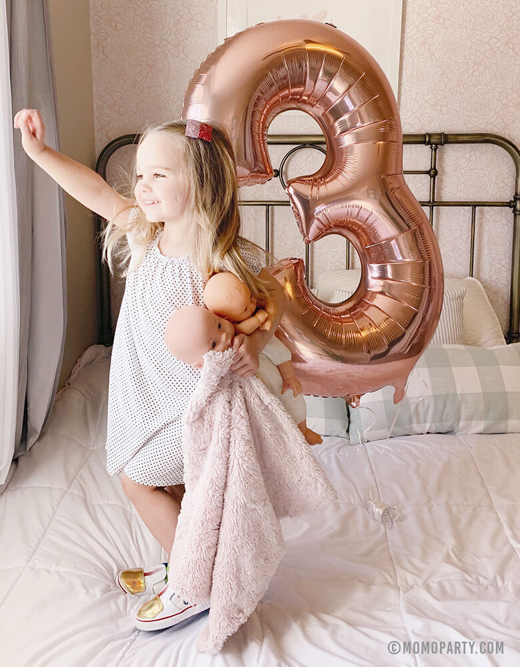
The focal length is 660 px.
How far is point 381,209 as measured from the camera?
1.22m

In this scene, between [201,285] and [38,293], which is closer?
[201,285]

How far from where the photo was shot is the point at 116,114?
2.41 m

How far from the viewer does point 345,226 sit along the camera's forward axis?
1.26 metres

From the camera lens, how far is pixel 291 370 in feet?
3.94

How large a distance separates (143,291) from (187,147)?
10.3 inches

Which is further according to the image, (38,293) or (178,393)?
(38,293)

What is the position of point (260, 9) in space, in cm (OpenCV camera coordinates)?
(0, -111, 226)

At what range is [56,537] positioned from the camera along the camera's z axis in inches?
55.4

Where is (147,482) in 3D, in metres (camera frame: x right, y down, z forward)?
(-0.21, 0.28, 1.22)

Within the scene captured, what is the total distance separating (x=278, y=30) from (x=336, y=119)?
0.19 meters

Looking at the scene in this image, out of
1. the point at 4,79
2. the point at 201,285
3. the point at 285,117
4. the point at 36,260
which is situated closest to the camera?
the point at 201,285

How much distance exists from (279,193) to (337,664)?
173cm

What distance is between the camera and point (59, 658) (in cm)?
106

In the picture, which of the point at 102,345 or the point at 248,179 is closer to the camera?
the point at 248,179

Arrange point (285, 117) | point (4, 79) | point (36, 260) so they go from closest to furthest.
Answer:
point (4, 79) → point (36, 260) → point (285, 117)

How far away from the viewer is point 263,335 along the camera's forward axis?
1.10m

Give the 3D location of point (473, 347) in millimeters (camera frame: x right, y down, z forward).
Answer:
(672, 43, 2070)

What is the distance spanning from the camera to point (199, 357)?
1.01 metres

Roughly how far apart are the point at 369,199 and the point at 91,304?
151 centimetres

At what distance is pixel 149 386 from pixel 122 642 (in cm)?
44

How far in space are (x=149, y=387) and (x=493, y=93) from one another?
178 cm

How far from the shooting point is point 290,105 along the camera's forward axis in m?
1.26
